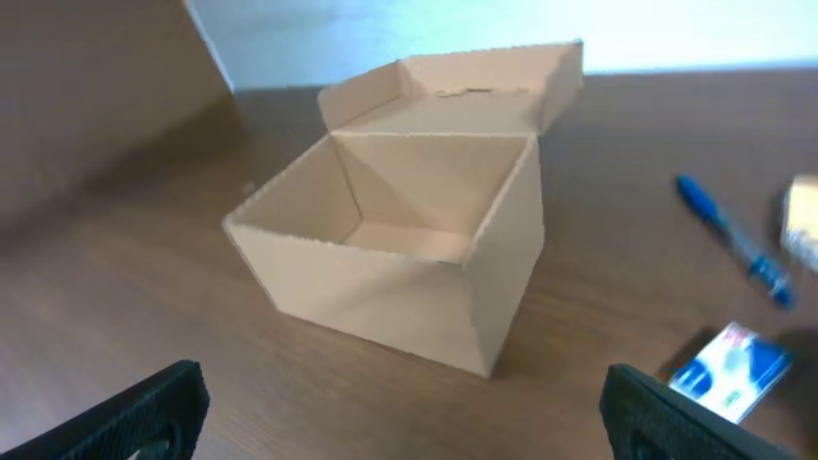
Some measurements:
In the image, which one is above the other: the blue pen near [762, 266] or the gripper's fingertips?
The blue pen near [762, 266].
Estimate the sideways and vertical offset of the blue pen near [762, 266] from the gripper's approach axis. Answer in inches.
Right 9.1 in and down 2.5 in.
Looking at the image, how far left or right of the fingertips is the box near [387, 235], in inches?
Left 0.8 in.
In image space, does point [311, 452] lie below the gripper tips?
Yes.
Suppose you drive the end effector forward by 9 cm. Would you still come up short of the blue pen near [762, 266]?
Yes.
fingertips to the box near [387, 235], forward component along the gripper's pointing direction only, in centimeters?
Approx. 29.9 cm.
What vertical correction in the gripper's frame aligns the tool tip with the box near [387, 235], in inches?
Down 4.1 in.
